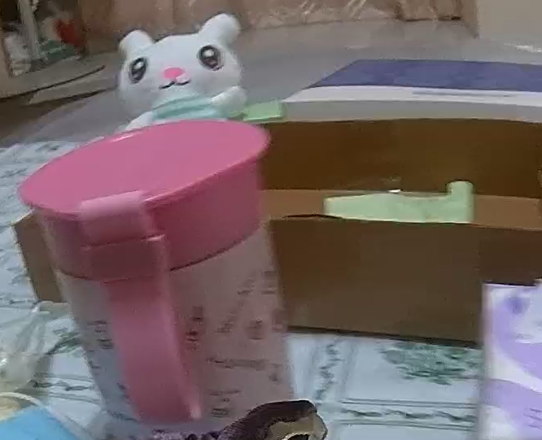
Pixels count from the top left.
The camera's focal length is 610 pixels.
How far away from the viewer does the spot at 275,85 sit (inches)? No need to be exact. Format: JSON
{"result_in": 39}

Please report the distance between the lens and the spot at 162,385. In inches, please. No need to be exact. Format: JSON
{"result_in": 8}

The spot at 362,165 vs the spot at 463,429: is the first one nearer the camera? Format: JSON
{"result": false}

What's the range from the camera to the spot at 207,399 (inches)? No need to be exact. Format: JSON
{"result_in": 8}

Looking at this photo, is the spot at 430,302 or the spot at 136,437 farther from where the picture was taken? Format: JSON
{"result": "spot at 430,302"}

Length of the straight line joining the spot at 463,429 and the spot at 362,165 (inches)? No need to be exact. Format: JSON
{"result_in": 11}

